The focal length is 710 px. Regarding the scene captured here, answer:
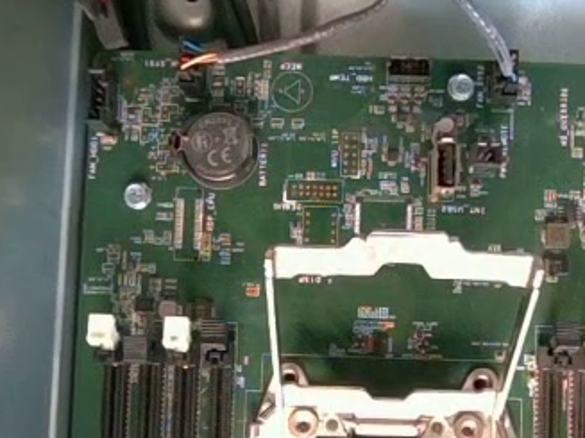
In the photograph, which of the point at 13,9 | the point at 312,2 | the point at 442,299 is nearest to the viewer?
the point at 13,9

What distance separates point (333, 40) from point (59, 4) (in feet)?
0.266

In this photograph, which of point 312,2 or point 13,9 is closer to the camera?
point 13,9

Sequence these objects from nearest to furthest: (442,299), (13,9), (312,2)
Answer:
(13,9) < (442,299) < (312,2)

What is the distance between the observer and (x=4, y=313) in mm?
174

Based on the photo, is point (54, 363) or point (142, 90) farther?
point (142, 90)

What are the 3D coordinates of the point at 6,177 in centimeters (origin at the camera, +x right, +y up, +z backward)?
(-6.8, 0.9, -17.7)

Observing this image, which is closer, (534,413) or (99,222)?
(534,413)

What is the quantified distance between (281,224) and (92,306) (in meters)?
0.060

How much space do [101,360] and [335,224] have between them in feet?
0.249

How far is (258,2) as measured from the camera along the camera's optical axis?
0.239 metres

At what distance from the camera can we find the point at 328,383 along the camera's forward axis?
7.89 inches

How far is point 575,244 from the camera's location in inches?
7.96

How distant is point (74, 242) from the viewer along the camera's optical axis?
0.212 metres

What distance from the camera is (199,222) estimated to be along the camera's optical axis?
8.33 inches

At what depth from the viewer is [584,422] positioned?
0.621ft

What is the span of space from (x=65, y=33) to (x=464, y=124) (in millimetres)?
117

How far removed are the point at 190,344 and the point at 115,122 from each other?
7.0 centimetres

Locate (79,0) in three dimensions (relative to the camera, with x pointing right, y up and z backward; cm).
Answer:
(-5.3, 5.4, -18.9)

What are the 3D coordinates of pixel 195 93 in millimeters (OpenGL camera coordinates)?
(-28, 36, -217)

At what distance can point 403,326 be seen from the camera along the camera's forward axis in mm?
202

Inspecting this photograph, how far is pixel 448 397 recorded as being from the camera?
0.625ft
